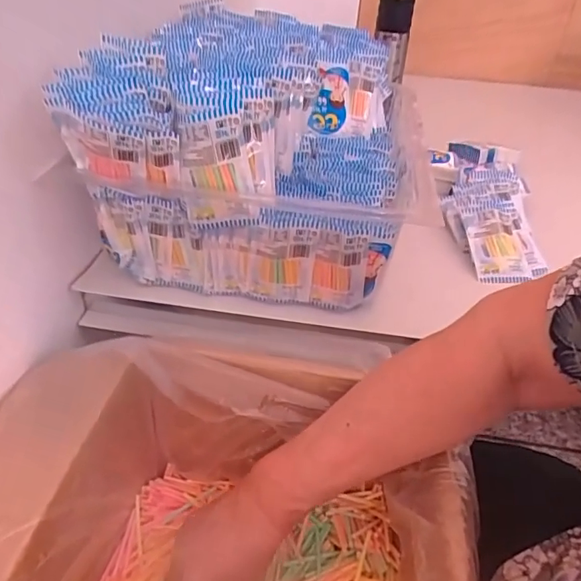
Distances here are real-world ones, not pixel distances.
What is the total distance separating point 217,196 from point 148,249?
0.108 meters

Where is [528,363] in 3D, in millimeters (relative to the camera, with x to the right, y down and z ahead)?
(143, 44, 296)

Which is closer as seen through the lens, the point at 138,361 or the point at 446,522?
the point at 446,522

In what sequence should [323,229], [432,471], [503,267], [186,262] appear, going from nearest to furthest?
[432,471] → [323,229] → [186,262] → [503,267]

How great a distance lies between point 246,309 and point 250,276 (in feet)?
0.113

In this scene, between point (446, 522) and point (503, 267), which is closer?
point (446, 522)

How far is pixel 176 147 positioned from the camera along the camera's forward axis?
39.4 cm

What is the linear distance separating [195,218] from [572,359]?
31.5cm

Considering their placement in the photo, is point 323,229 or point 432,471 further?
point 323,229

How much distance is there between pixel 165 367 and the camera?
1.343ft

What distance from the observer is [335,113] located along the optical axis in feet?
2.034

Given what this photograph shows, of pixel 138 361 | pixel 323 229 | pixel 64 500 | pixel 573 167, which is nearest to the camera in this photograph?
pixel 64 500

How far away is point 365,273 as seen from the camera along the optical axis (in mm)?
462

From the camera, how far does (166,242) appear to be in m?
0.480

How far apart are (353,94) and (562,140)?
3.615ft

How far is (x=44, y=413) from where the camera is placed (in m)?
0.375

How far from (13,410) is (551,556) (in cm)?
42.9

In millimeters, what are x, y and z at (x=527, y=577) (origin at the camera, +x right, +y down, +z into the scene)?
(168, 204, 347)

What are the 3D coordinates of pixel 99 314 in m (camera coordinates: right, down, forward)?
(-0.212, 0.027, 0.547)

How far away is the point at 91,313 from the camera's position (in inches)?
21.54

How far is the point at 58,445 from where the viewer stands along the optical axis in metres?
0.340

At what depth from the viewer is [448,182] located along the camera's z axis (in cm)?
73.4

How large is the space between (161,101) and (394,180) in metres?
0.248
